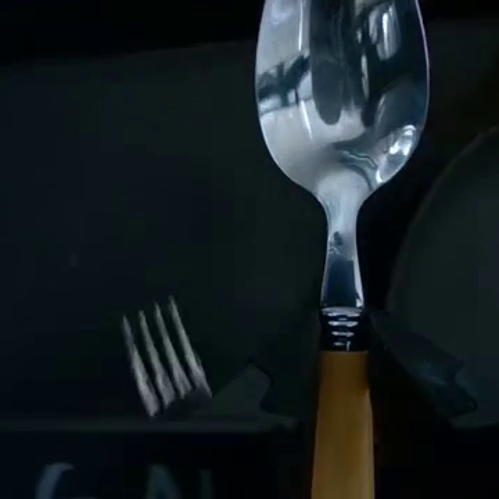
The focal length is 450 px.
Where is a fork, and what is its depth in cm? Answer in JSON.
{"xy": [167, 386], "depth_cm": 16.4}
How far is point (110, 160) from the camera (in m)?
0.167
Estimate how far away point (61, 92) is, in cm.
16.3
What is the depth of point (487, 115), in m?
0.246
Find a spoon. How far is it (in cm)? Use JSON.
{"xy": [343, 47], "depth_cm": 10.8}
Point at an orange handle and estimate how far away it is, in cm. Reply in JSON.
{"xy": [343, 451], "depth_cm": 9.8}
